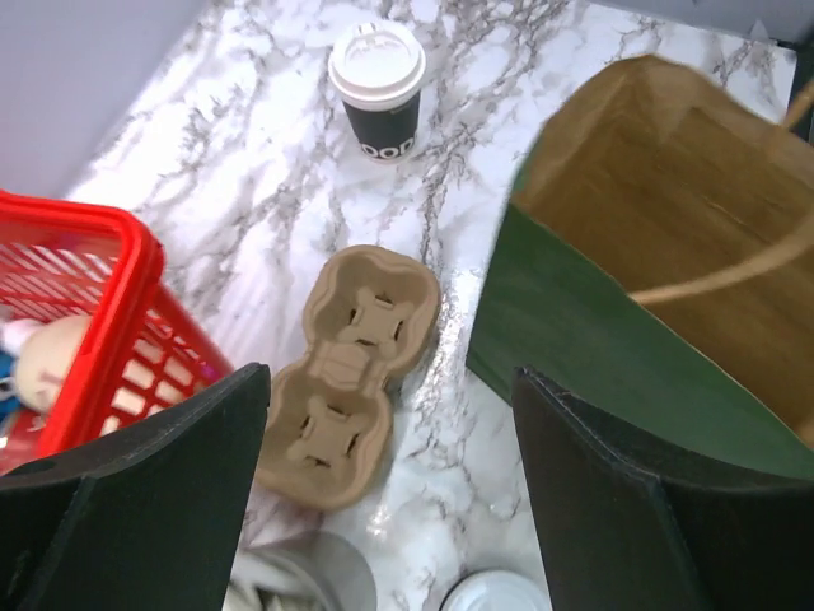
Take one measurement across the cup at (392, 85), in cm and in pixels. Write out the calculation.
Actual size ≈ 7.6 cm
Edge pixels: (345, 106), (425, 72)
Size in pixels = √((425 - 345)² + (106 - 72)²) = 87 px
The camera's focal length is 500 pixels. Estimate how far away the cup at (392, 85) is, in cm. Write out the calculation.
Depth = focal length · actual size / size in pixels = 500 · 7.6 / 87 = 43.7 cm
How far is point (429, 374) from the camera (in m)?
0.45
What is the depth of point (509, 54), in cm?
57.9
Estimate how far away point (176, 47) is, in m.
0.61
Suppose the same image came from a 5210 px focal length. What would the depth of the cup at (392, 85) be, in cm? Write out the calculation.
Depth = focal length · actual size / size in pixels = 5210 · 7.6 / 87 = 455.1 cm
